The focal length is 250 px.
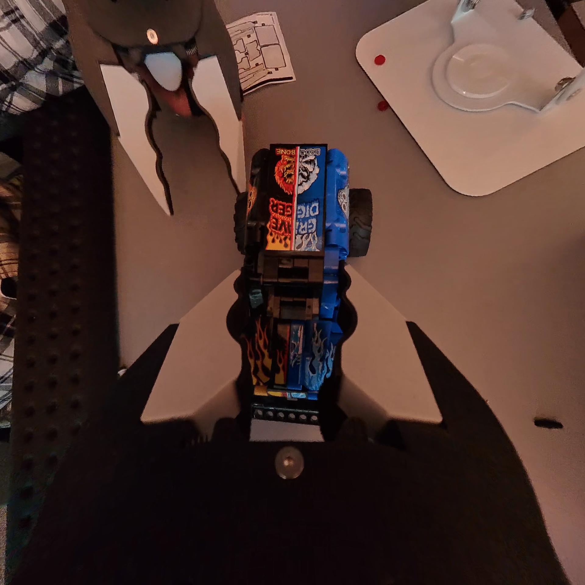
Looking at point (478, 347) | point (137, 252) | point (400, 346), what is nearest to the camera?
point (400, 346)

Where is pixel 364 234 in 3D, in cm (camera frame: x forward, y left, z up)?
(18.3, -5.4, 4.3)

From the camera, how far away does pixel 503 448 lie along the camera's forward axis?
56mm

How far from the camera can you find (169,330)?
0.285ft

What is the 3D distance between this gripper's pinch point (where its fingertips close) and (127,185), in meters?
0.25

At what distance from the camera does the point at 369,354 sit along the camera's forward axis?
0.08 m

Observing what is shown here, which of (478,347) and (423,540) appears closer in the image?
(423,540)

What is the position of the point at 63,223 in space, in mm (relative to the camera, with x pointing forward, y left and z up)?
(255, 238, 71)

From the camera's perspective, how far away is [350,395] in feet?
0.23

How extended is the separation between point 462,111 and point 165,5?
0.869 ft

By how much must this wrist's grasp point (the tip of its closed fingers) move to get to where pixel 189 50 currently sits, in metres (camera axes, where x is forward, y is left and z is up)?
(0.024, 0.075, 0.160)

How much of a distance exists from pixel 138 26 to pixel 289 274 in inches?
7.46

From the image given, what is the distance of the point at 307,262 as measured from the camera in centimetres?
12.8

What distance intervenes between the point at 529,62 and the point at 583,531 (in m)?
0.41

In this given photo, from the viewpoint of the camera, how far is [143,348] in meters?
0.24

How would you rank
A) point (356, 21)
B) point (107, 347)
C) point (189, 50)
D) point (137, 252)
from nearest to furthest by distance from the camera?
1. point (189, 50)
2. point (107, 347)
3. point (137, 252)
4. point (356, 21)

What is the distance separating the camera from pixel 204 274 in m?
0.25

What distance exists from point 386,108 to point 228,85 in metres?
0.17

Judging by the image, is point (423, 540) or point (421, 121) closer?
point (423, 540)

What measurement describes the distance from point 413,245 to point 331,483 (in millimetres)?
227

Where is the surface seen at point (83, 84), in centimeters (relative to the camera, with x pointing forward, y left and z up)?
(29.3, 25.0, 24.9)

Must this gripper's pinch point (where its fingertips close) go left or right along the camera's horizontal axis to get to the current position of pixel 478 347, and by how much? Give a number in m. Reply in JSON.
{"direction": "right", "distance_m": 0.157}

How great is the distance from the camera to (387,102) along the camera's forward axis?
0.26 m

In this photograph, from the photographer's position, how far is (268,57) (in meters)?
0.29

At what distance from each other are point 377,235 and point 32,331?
34.4 centimetres

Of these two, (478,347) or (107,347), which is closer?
(478,347)

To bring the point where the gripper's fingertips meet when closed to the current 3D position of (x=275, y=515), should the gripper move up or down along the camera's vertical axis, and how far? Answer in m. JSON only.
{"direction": "down", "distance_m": 0.054}
